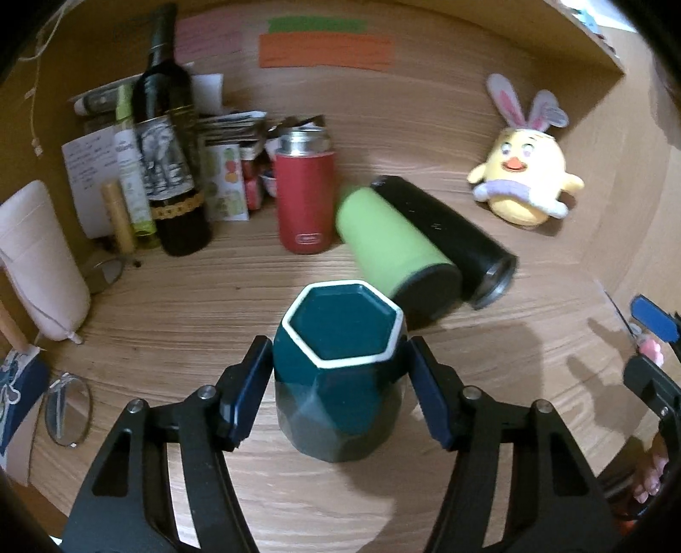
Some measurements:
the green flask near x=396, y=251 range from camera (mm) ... 188
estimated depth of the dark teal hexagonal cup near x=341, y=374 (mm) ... 81
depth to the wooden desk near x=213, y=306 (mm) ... 213
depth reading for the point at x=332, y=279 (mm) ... 252
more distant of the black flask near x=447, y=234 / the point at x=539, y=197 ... point at x=539, y=197
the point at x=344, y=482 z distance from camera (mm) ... 114
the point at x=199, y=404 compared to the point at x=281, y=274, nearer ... point at x=199, y=404
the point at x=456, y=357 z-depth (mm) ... 185
